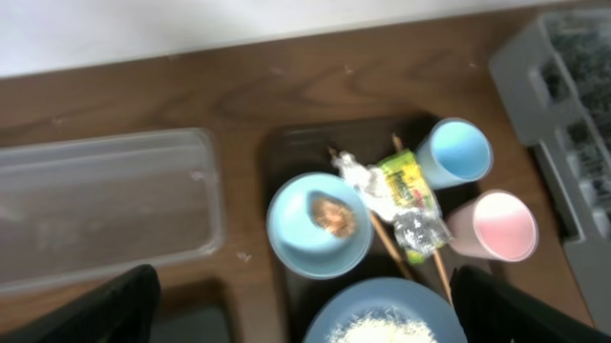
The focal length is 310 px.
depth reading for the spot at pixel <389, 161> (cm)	42
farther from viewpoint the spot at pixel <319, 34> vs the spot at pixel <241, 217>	spot at pixel <319, 34>
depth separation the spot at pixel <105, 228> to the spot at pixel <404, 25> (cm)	16
